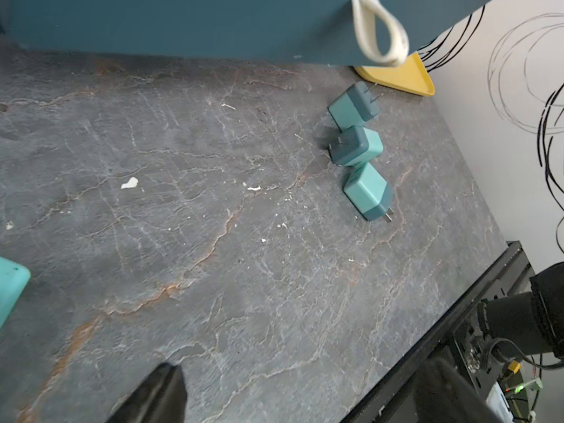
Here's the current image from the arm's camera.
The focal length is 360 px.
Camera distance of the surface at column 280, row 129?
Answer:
348 millimetres
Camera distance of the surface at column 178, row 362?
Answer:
217 millimetres
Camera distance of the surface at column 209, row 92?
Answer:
304 millimetres
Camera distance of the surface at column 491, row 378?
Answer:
413 millimetres
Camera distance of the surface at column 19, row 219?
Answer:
190 millimetres
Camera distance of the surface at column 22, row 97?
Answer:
209 millimetres
